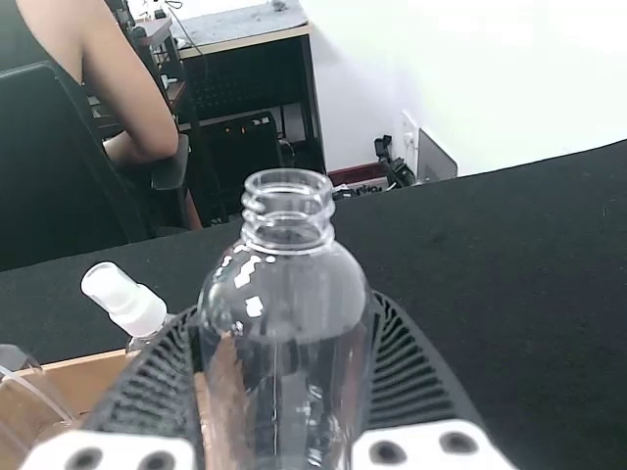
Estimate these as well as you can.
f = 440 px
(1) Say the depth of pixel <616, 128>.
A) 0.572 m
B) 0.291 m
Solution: A
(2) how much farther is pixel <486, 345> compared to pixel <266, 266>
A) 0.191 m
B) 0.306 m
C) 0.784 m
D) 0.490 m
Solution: A
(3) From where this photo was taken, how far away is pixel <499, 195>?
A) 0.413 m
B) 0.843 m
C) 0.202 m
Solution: A
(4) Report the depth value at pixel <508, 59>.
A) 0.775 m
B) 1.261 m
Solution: A
